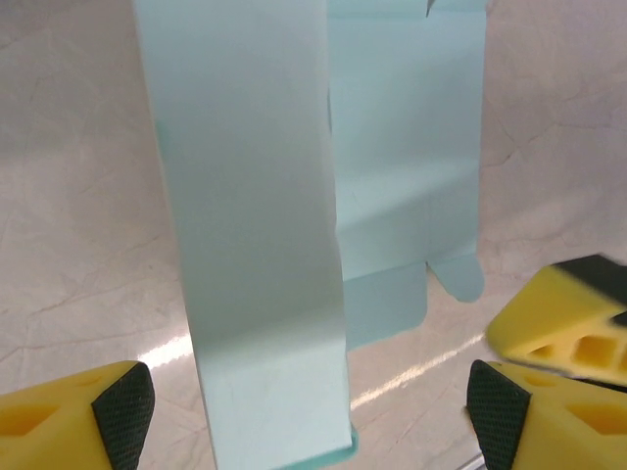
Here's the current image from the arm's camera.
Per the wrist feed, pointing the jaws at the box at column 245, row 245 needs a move up.
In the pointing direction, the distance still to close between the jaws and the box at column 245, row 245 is 0.4 inches.
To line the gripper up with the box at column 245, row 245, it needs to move 0.6 inches to the left.
